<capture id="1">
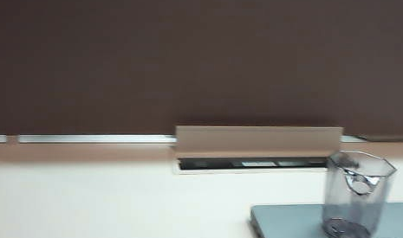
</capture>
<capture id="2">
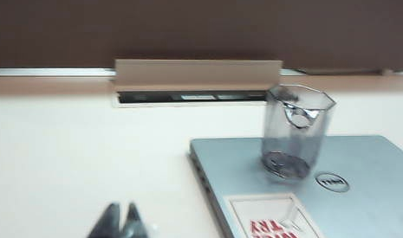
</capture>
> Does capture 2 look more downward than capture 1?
Yes
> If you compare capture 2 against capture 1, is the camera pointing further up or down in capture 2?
Down
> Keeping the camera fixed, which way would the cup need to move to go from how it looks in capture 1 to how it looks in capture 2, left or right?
Left
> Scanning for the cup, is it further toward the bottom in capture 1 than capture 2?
Yes
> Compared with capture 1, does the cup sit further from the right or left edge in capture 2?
Right
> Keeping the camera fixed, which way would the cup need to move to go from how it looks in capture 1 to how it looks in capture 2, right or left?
Left
